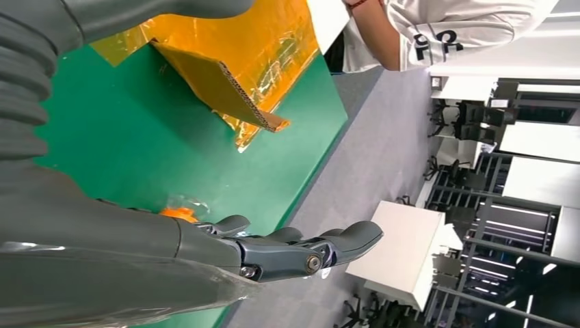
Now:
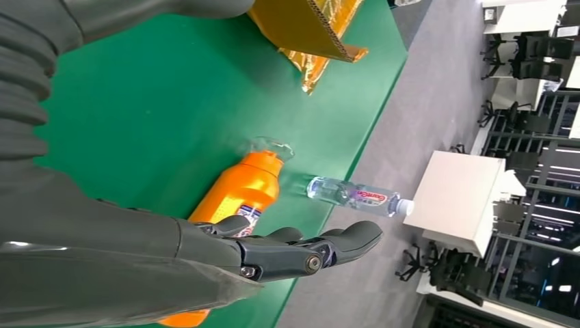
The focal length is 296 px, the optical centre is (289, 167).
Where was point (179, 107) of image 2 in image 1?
[94, 160]
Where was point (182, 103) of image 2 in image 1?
[97, 156]
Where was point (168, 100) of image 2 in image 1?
[82, 153]
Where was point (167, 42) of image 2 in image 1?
[87, 98]
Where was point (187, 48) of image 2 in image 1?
[109, 104]
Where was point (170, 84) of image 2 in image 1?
[86, 137]
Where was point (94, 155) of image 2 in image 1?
out of view
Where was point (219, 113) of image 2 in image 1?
[140, 166]
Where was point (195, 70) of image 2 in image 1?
[117, 125]
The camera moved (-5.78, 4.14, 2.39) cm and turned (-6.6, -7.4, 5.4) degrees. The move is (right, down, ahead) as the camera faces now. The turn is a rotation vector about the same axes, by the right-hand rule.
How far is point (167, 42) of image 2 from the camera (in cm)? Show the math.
In image 1: (87, 98)
Lens distortion: small
With the camera's turn undone = (87, 98) rotated by (6.6, 7.4, -5.4) degrees = (127, 85)
Parallax in y = 85 - 42 = 43 px
Pixels from centre = 85 - 167 = -82 px
Depth = (focal length · move down - pixels from centre · move ahead) / parallax = (296 · 4.14 - (-82) · 2.39) / 43 = (1225.44 - (-195.98)) / 43 = 1421.42 / 43 = 33.1 cm
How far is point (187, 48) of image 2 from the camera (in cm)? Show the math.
In image 1: (109, 104)
Lens distortion: small
With the camera's turn undone = (109, 104) rotated by (6.6, 7.4, -5.4) degrees = (147, 88)
Parallax in x = 147 - 187 = -40 px
Pixels from centre = 147 - 289 = -142 px
Depth = (focal length · move right - pixels from centre · move ahead) / parallax = (296 · (-5.78) - (-142) · 2.39) / (-40) = (-1710.88 - (-339.38)) / (-40) = -1371.5 / (-40) = 34.3 cm
